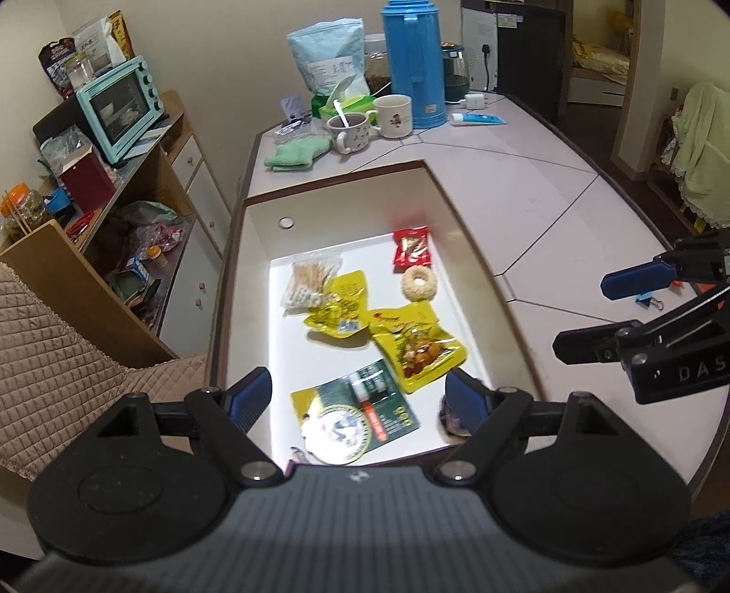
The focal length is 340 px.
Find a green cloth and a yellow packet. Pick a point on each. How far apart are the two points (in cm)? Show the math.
Green cloth: pixel (295, 155), depth ≈ 66.9 cm
Yellow packet: pixel (422, 353), depth ≈ 35.5 cm
Difference across the image ≈ 40.6 cm
Depth difference = 66.9 - 35.5 = 31.4 cm
Straight-line distance = √(difference across the image² + depth difference²) = √(40.6² + 31.4²) = 51.3 cm
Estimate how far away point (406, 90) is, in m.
0.660
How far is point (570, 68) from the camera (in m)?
2.071
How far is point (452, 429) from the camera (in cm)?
29.3
